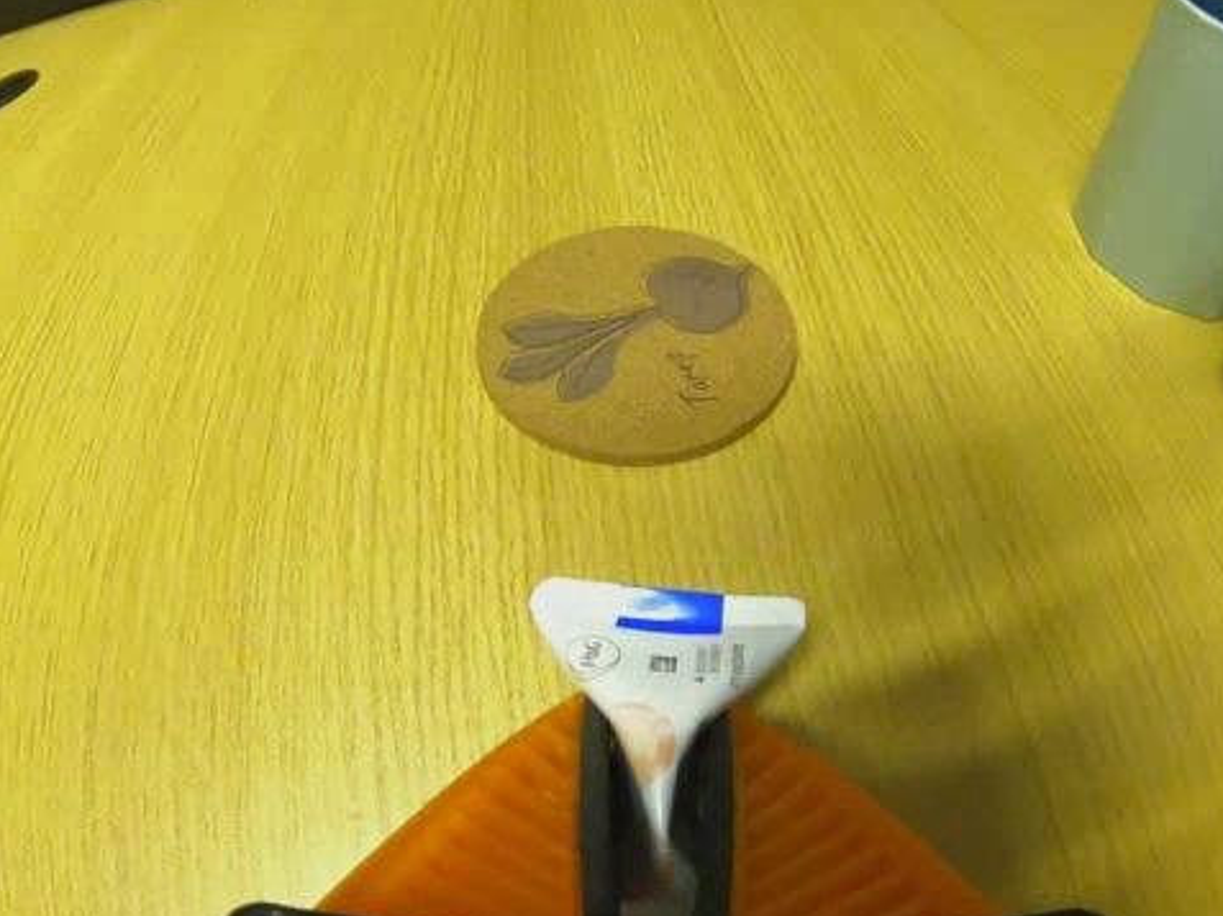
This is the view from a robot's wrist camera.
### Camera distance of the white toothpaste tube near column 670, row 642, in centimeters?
14.7

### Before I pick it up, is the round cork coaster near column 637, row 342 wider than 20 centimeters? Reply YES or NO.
NO

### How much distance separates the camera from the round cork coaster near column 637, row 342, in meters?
0.230

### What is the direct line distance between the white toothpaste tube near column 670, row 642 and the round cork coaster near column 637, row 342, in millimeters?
109

